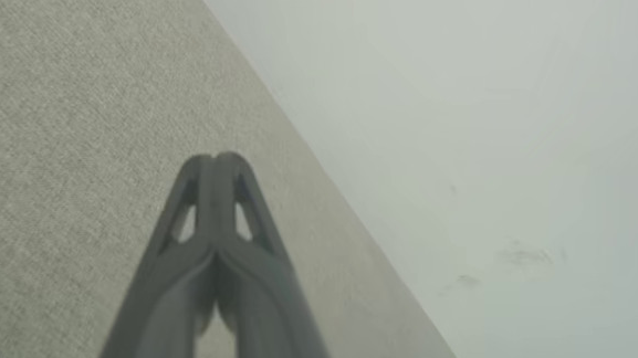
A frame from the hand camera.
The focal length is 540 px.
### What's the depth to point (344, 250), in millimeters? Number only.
437

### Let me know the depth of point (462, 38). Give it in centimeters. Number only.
66.5

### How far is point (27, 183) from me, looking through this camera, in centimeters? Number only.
18.3

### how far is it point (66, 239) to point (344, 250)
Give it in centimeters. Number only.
27.2

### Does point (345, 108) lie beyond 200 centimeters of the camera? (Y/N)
N

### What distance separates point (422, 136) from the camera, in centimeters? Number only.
75.9

